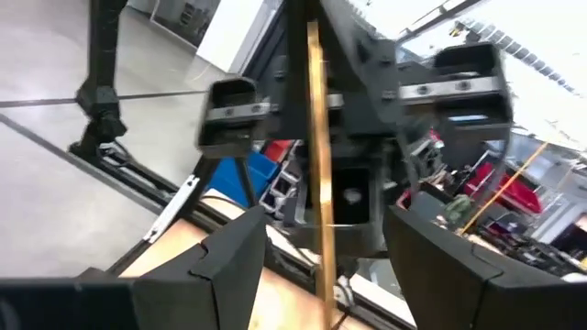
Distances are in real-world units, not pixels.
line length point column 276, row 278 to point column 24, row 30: 3962 mm
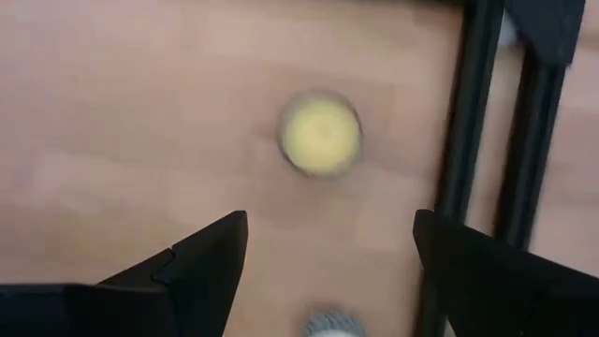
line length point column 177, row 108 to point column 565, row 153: 310 mm
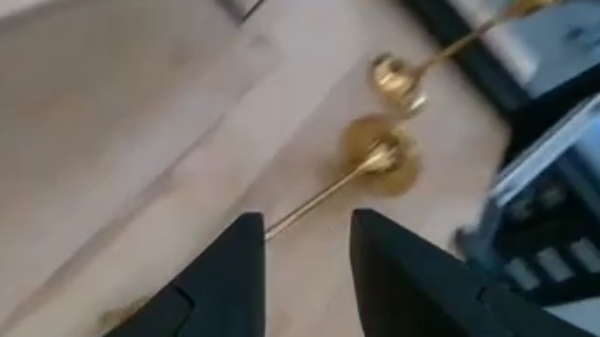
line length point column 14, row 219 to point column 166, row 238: 87 mm
